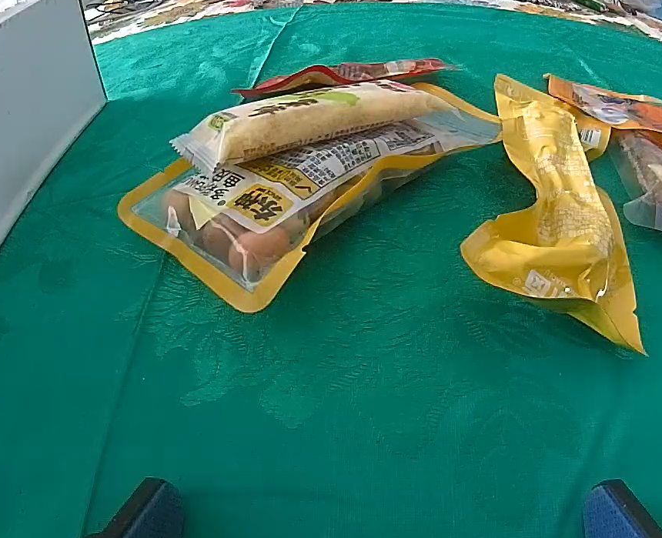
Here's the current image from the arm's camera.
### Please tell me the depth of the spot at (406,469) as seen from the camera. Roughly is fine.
Close to 11cm.

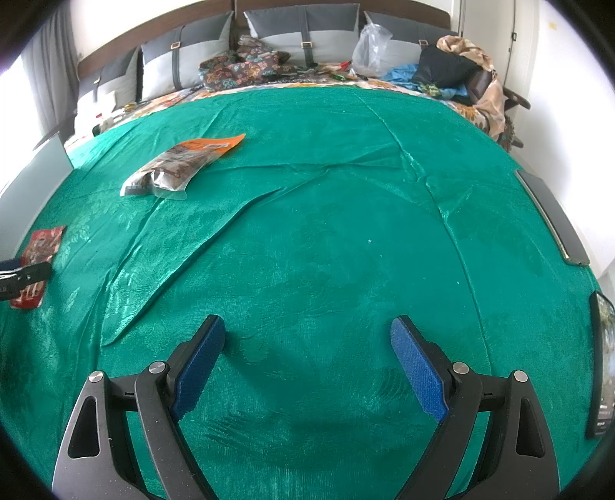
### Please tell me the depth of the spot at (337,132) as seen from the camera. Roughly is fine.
Close to 25cm.

